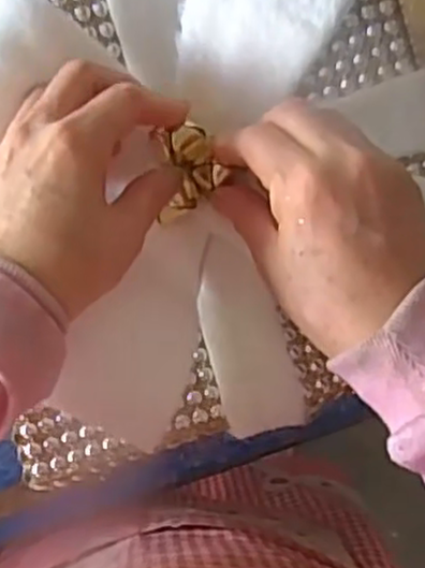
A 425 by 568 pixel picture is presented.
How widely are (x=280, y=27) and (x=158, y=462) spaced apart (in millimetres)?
383

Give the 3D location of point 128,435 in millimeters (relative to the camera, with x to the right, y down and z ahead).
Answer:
(-41, 73, 373)

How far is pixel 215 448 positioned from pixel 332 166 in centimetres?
38.1

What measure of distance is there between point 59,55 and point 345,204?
0.16 metres

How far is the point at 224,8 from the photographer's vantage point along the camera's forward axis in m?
0.39

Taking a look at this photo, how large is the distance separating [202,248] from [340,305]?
11.0cm

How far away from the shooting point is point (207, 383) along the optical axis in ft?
1.36

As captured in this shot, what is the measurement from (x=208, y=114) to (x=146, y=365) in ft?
0.46

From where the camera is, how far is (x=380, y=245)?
1.106 feet

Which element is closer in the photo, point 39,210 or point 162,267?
point 39,210

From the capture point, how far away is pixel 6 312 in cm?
30.5

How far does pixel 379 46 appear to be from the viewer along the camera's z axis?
0.44 metres

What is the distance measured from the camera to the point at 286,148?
352mm

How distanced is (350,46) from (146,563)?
30.3 centimetres

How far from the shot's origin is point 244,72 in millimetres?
408

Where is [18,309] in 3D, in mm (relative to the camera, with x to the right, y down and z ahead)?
(-76, 10, 308)

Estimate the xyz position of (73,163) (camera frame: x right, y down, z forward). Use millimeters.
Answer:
(-59, -51, 338)

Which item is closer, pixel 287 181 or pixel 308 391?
pixel 287 181

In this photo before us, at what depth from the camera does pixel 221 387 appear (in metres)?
0.41

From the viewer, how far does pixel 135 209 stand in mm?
369

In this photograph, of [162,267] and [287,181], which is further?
[162,267]
